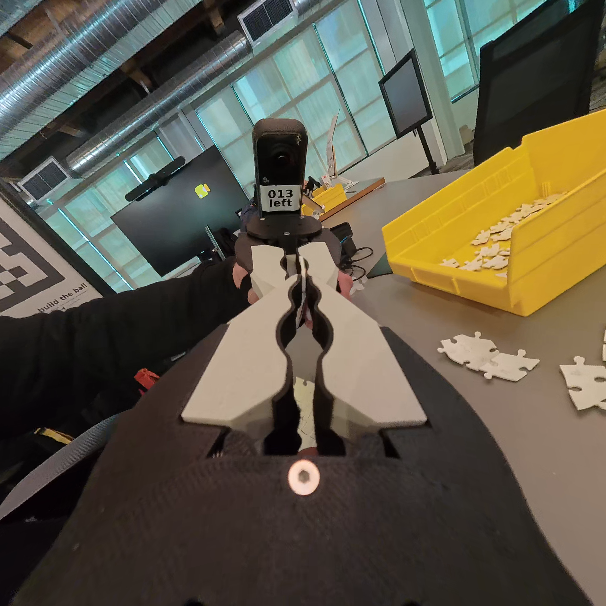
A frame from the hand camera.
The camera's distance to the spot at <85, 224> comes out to one hundred eighty inches.
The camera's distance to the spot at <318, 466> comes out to two inches.
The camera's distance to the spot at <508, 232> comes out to fifteen inches.
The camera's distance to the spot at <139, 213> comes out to one hundred thirty-one inches.
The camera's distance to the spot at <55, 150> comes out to one hundred forty-six inches.
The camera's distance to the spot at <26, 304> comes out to nineteen inches.
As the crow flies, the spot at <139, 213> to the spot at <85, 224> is eighty-seven inches.
